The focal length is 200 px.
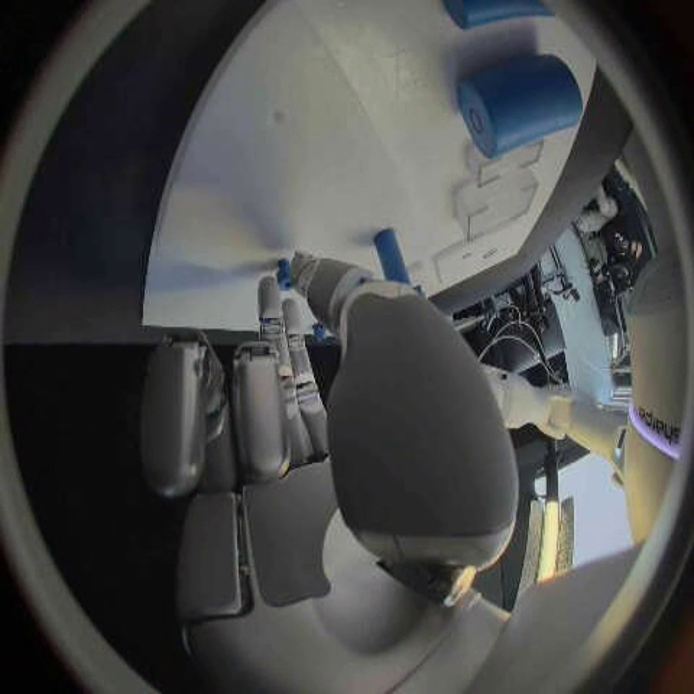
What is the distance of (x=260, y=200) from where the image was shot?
88 millimetres

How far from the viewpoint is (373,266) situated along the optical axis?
19.3cm

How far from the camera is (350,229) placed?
0.133 meters

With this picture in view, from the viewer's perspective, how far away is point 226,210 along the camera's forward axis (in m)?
0.084

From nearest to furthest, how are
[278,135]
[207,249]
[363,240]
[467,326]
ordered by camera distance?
[278,135] → [207,249] → [363,240] → [467,326]

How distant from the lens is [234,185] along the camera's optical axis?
7.4 centimetres

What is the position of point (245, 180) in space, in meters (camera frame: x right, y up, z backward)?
(-0.047, 0.064, -0.074)

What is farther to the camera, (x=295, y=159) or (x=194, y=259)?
(x=194, y=259)

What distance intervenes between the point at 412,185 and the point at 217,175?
11.4cm

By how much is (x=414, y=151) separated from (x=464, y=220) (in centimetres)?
7.5

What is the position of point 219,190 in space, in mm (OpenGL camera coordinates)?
(-60, 61, -72)

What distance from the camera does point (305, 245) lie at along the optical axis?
0.443 ft

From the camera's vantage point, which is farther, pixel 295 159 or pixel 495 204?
pixel 495 204

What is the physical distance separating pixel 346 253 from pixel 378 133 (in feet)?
0.297

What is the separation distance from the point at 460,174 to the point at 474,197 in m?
0.020

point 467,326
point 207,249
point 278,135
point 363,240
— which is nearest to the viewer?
point 278,135

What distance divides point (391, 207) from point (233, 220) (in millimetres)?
103

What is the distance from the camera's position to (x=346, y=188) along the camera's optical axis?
0.100 meters

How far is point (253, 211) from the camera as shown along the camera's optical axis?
0.305 ft

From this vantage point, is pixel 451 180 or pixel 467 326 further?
pixel 467 326

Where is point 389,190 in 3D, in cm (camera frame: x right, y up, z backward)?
(3.0, 8.0, -10.8)

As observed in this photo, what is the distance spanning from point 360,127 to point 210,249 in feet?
0.339

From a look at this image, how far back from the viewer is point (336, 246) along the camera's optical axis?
0.481 ft
